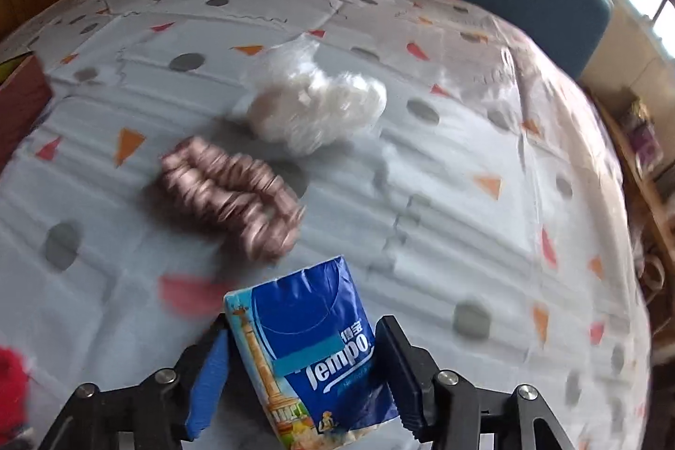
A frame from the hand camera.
Were the photo printed and hung upside down on a wall, which of the blue tissue pack or the pink satin scrunchie would be seen nearer the floor?
(A) the blue tissue pack
(B) the pink satin scrunchie
(B) the pink satin scrunchie
Assuming x increases rightward, does the pink satin scrunchie have a smaller x-coordinate than the image's centre pixel?
(A) yes
(B) no
(A) yes
